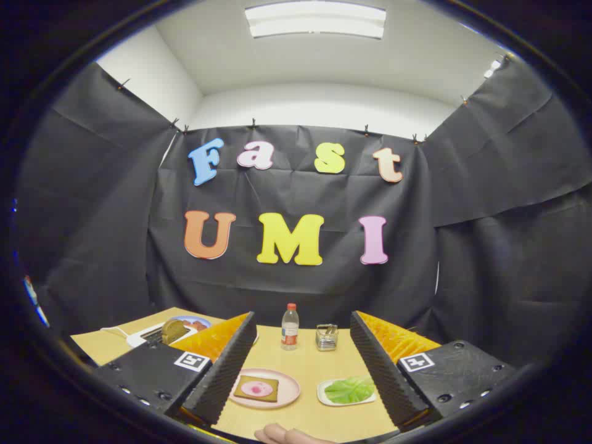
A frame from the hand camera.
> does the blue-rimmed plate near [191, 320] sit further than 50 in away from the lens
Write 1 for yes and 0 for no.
0
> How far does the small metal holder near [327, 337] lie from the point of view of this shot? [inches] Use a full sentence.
The range from the camera to the small metal holder near [327, 337] is 24.1 in.
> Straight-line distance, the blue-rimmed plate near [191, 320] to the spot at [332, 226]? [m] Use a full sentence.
A string stretched from the blue-rimmed plate near [191, 320] to the spot at [332, 226] would measure 0.931 m.
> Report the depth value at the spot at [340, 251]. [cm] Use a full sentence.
From the lens, the spot at [340, 251] is about 104.6 cm away.
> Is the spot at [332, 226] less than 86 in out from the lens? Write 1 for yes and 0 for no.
1
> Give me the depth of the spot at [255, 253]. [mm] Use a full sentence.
The estimated depth of the spot at [255, 253] from the camera is 1046 mm.
